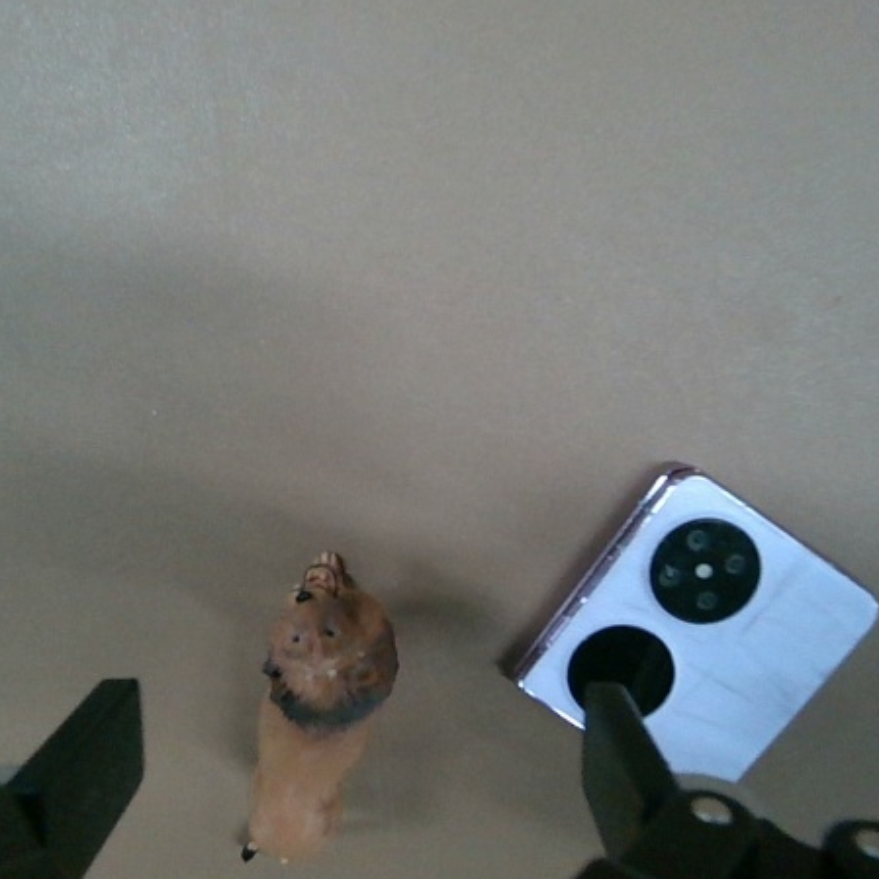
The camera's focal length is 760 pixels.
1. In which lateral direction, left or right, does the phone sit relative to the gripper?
right
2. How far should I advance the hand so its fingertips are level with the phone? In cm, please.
5.6 cm
